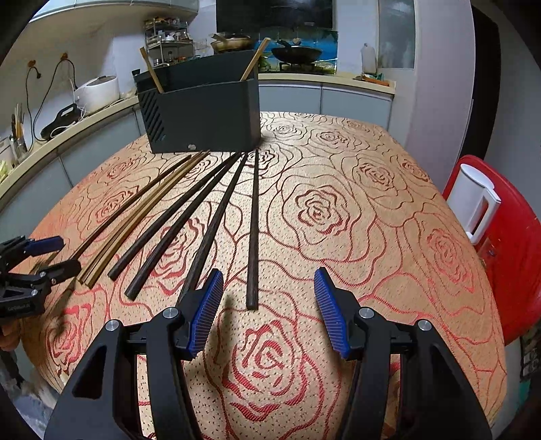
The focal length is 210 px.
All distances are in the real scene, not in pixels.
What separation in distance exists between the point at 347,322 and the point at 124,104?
1.03 meters

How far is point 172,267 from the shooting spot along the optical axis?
15.3 centimetres

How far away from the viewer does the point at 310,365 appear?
0.323 feet

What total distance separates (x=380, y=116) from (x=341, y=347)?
3.852ft

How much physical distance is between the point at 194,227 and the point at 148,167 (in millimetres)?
196

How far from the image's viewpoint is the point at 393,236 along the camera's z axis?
0.17 m

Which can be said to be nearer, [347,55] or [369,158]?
[369,158]

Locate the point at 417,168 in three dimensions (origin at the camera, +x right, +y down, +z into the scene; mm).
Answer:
(257, -94, 285)

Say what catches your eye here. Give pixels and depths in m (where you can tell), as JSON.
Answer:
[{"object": "table", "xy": [372, 210], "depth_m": 0.201}, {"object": "wok", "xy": [296, 53], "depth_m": 0.904}, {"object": "white rice cooker", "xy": [98, 88]}, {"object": "white kettle", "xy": [475, 206]}, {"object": "pan", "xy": [232, 42]}, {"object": "red stool", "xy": [514, 244]}]

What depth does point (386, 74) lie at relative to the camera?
84.8 centimetres

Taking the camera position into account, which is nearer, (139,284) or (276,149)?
(139,284)

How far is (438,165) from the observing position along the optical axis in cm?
70.1

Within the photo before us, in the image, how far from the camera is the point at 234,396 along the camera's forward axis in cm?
8.4

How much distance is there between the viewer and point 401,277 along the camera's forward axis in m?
0.14

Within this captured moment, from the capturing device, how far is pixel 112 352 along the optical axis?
47mm

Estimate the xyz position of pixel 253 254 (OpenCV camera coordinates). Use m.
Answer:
(-0.012, 0.025, 0.163)

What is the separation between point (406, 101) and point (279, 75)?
2.128 ft

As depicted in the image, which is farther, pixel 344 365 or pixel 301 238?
pixel 301 238
